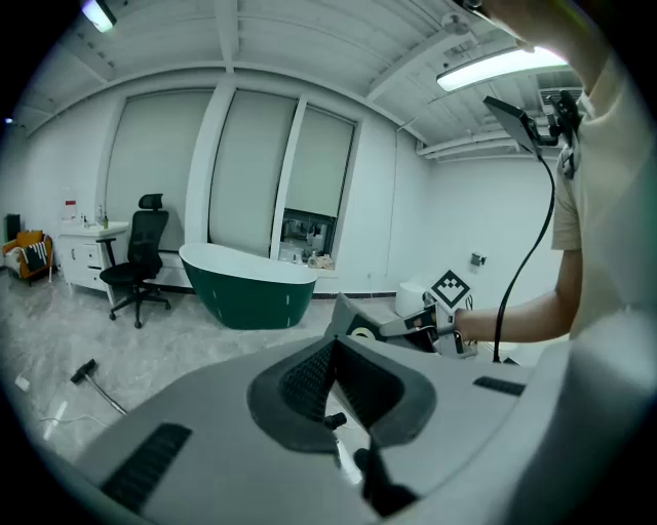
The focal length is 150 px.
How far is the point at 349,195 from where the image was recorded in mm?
1913

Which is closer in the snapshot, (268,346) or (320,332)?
(268,346)

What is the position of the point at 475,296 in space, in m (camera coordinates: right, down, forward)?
(1.905, 0.454, 1.601)

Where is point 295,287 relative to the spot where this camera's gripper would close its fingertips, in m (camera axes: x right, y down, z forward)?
(-0.311, 0.153, 1.144)

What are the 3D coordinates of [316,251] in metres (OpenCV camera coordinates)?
(-0.213, -0.153, 2.159)

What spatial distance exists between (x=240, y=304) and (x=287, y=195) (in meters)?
1.36

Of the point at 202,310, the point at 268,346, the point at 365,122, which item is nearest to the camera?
the point at 268,346

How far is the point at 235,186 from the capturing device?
153.5 centimetres

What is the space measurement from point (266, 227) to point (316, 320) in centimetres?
125.3

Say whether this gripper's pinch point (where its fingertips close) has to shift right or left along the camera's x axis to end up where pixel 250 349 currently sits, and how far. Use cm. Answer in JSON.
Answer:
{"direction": "left", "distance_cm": 65.3}

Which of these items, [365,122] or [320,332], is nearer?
[320,332]

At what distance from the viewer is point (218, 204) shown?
1.52 metres

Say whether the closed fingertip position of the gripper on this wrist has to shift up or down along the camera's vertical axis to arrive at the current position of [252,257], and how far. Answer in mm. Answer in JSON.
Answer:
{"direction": "up", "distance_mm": 105}

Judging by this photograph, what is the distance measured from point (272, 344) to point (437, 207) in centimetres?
292.4

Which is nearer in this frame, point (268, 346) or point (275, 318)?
point (268, 346)

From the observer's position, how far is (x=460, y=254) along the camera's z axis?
6.067 ft

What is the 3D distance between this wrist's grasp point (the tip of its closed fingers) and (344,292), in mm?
2222

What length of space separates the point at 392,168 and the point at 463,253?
159.8cm

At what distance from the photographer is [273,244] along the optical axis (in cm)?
177.2

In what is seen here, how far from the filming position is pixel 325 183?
1913 millimetres

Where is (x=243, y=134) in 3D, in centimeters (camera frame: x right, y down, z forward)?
(-103.1, -150.1, 136.9)

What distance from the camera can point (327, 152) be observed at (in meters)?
1.79

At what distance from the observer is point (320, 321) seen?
5.412 ft

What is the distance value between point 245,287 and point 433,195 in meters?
2.96

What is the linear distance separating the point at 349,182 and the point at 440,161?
5.746 feet

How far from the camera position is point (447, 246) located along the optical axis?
204.5cm

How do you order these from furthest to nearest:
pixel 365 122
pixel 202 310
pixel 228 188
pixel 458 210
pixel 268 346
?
pixel 458 210 > pixel 365 122 > pixel 228 188 > pixel 202 310 > pixel 268 346
